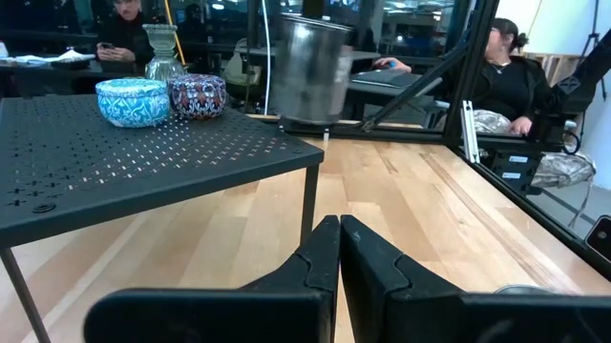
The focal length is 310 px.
> Fingertips to the purple cup seen at [198, 95], what's the distance? Give it in millimeters. A rough figure will do. Number only.
266
> Is the blue cup seen at [135, 99] positioned less than 170 mm from the arm's fingertips?
no
